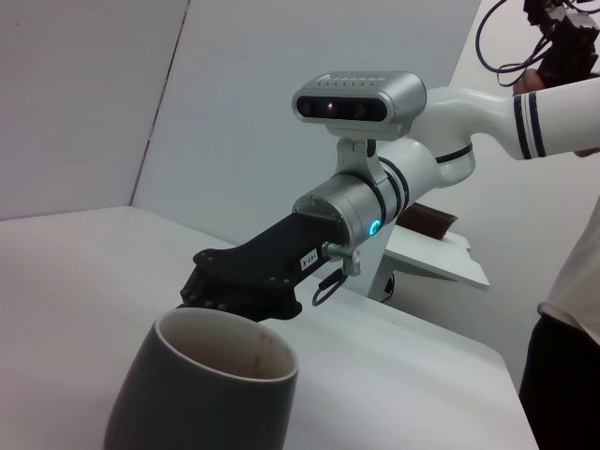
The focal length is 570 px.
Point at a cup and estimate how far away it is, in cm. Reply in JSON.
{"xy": [209, 383], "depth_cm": 26.2}
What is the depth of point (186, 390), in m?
0.264
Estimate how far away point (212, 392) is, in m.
0.262
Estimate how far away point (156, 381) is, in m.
0.273
